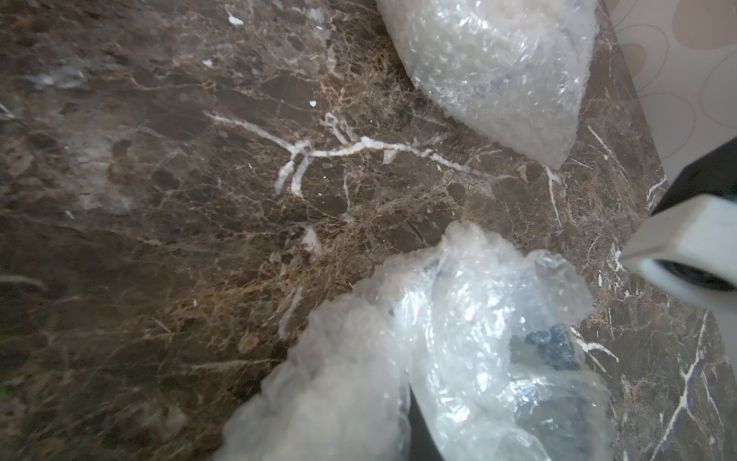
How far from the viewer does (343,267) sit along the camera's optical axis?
14.3 centimetres

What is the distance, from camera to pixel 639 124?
364mm

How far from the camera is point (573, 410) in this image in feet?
0.374

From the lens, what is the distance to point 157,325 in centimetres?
10.5

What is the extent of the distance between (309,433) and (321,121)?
0.460 ft

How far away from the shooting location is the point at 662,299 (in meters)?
0.296

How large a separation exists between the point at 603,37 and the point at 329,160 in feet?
1.557

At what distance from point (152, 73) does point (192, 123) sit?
0.088 feet

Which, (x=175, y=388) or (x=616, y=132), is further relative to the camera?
(x=616, y=132)

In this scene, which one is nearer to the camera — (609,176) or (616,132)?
(609,176)

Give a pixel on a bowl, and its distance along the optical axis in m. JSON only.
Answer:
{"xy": [554, 347], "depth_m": 0.120}

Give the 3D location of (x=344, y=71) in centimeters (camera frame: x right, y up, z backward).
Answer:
(-1.3, 9.6, -16.7)

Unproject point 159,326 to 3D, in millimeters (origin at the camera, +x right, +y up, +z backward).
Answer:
(-84, -37, -105)

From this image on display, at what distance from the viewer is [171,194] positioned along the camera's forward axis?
11.5 cm

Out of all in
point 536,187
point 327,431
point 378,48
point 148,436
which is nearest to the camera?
point 327,431

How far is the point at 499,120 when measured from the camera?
17.2 cm

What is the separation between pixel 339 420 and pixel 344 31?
201 millimetres

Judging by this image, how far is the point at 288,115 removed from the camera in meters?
0.145
